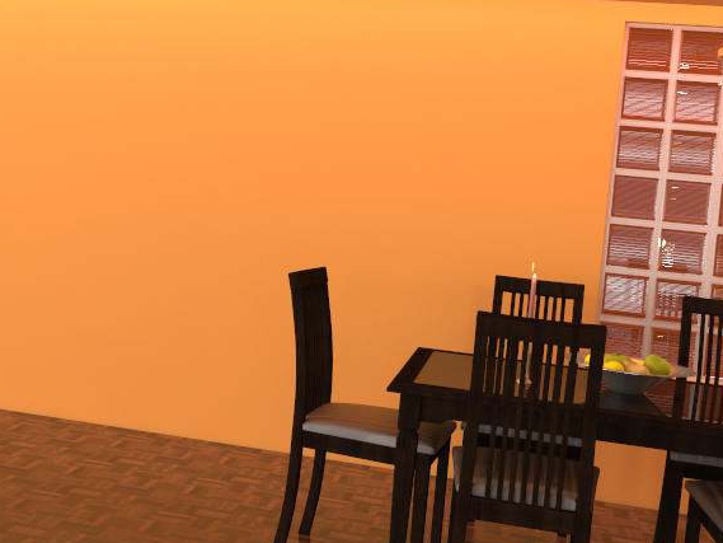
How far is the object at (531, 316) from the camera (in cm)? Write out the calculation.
Edges: (533, 263), (526, 389)
Physical size ≈ 33.2 cm
Size in pixels = √((533 − 526)² + (389 − 263)²) = 126 px
Focal length ≈ 1130 px
Depth = focal length × physical size / size in pixels = 1130 × 33.2 / 126 = 297.7 cm
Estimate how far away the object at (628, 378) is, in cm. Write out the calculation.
Edges: (576, 362), (694, 378)
Physical size ≈ 31.6 cm
Size in pixels = √((694 − 576)² + (378 − 362)²) = 119 px
Depth = focal length × physical size / size in pixels = 1130 × 31.6 / 119 = 300.1 cm
